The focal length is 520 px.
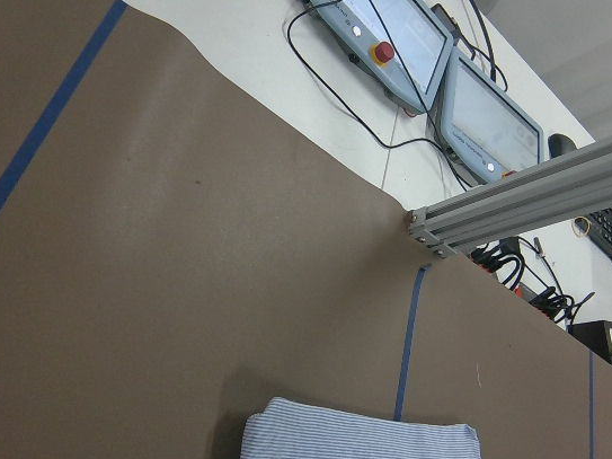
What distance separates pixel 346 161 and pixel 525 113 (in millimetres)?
520

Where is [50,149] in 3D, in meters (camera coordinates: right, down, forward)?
(-0.184, -0.057, 0.381)

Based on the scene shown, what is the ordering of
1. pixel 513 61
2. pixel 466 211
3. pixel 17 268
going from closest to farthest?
1. pixel 17 268
2. pixel 466 211
3. pixel 513 61

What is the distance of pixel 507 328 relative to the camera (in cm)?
68.5

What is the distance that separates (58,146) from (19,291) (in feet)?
0.36

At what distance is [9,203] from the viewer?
354 millimetres

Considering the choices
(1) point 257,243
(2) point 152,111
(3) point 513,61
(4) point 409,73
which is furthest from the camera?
(3) point 513,61

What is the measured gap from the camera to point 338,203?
55.0cm

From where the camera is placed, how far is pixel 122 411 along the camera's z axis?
1.184 feet

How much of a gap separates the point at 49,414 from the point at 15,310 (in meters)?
0.07

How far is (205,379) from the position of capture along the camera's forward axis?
1.332 feet

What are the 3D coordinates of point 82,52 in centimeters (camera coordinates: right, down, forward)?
(-17.5, -13.9, 41.8)

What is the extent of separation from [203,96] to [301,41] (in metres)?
0.32

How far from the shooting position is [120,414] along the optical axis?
0.36m

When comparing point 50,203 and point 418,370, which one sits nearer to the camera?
point 50,203

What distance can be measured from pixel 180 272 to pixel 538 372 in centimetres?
52.9

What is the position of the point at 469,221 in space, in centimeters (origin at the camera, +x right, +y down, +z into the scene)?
(17.4, -0.8, 55.6)

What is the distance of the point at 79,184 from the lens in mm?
387

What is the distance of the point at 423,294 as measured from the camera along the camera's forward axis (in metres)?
0.60

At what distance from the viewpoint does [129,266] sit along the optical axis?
393 millimetres

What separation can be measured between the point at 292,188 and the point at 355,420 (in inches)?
8.96

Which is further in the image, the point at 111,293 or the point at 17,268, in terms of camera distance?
the point at 111,293
